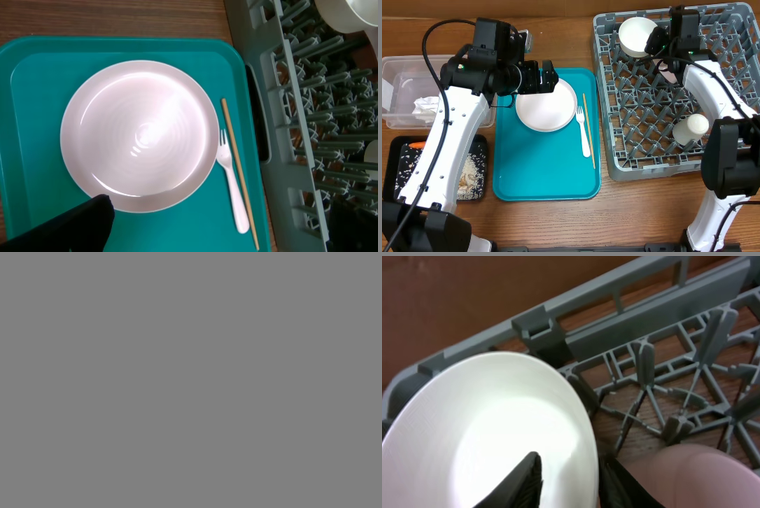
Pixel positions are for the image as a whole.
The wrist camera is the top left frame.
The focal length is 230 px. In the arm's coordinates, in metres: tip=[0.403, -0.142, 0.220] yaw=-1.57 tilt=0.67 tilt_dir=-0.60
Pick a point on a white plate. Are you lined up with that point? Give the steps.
White plate: pixel (141, 133)
Going straight down, the gripper lands at: (152, 164)
Gap right in the picture ≈ -0.015 m
Gap up in the picture ≈ 0.039 m
Picture right, in the arm's axes = (cos(yaw), sin(yaw)) = (cos(-1.57), sin(-1.57)) = (0.001, -1.000)
Picture up, in the arm's axes = (-sin(yaw), cos(yaw)) = (1.000, 0.001)
Move = gap right × picture right + gap up × picture up = -0.015 × (0.001, -1.000) + 0.039 × (1.000, 0.001) = (0.039, 0.015) m
Goal = tip + move = (0.403, -0.142) + (0.039, 0.015) = (0.442, -0.127) m
Distance to move = √(0.039² + 0.015²) = 0.042 m
Lined up (within 0.02 m)? 0.042 ≥ 0.02, so no
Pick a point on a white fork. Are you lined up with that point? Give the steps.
White fork: pixel (232, 189)
Going straight down, the gripper lands at: (152, 164)
Gap right in the picture ≈ 0.113 m
Gap up in the picture ≈ -0.040 m
Picture right, in the arm's axes = (cos(yaw), sin(yaw)) = (cos(-1.57), sin(-1.57)) = (0.001, -1.000)
Picture up, in the arm's axes = (-sin(yaw), cos(yaw)) = (1.000, 0.001)
Move = gap right × picture right + gap up × picture up = 0.113 × (0.001, -1.000) + (-0.040) × (1.000, 0.001) = (-0.040, -0.113) m
Goal = tip + move = (0.403, -0.142) + (-0.040, -0.113) = (0.363, -0.255) m
Distance to move = √((-0.040)² + (-0.113)²) = 0.120 m
Lined up (within 0.02 m)? 0.120 ≥ 0.02, so no
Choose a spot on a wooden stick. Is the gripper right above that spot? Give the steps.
Wooden stick: pixel (241, 174)
Going straight down, the gripper lands at: (152, 164)
Gap right in the picture ≈ 0.129 m
Gap up in the picture ≈ -0.019 m
Picture right, in the arm's axes = (cos(yaw), sin(yaw)) = (cos(-1.57), sin(-1.57)) = (0.001, -1.000)
Picture up, in the arm's axes = (-sin(yaw), cos(yaw)) = (1.000, 0.001)
Move = gap right × picture right + gap up × picture up = 0.129 × (0.001, -1.000) + (-0.019) × (1.000, 0.001) = (-0.019, -0.129) m
Goal = tip + move = (0.403, -0.142) + (-0.019, -0.129) = (0.384, -0.271) m
Distance to move = √((-0.019)² + (-0.129)²) = 0.130 m
Lined up (within 0.02 m)? 0.130 ≥ 0.02, so no
